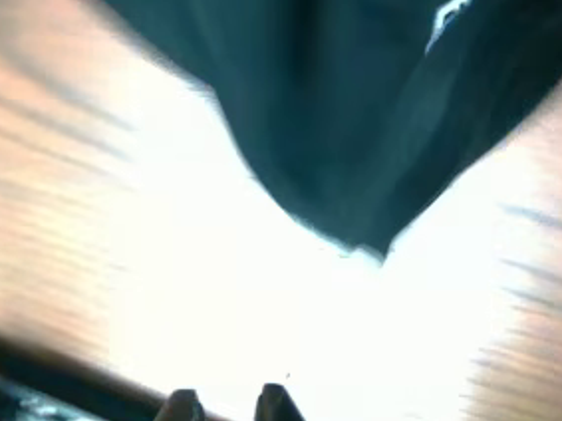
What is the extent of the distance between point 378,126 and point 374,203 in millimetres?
28

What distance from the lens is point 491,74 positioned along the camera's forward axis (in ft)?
0.651

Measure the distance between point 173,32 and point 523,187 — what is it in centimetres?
12.8

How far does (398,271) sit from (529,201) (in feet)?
0.164

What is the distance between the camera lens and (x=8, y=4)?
239 millimetres

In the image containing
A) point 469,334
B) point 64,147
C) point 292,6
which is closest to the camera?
point 292,6

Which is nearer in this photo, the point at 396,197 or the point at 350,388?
the point at 396,197

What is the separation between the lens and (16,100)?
0.836 feet

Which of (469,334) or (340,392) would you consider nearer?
(469,334)

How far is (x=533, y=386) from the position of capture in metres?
0.236

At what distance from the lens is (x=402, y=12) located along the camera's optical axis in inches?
7.86

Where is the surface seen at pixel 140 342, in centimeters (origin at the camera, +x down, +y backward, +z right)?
(5.9, -28.5, -6.3)

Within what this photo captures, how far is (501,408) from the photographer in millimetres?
243

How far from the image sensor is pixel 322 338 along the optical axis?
25.5 centimetres

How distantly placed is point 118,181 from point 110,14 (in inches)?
2.58

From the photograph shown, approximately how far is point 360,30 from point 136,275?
0.451 feet

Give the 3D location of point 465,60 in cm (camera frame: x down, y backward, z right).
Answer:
(-4.5, -19.9, 5.5)

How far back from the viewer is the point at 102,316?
286 millimetres

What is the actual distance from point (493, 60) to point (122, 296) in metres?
0.176

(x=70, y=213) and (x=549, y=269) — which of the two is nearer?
(x=549, y=269)

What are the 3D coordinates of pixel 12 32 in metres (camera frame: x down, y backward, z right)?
(-0.070, -0.244, -0.105)

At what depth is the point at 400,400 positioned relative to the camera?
0.838ft

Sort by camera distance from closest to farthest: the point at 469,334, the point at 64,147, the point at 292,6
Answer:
the point at 292,6, the point at 469,334, the point at 64,147
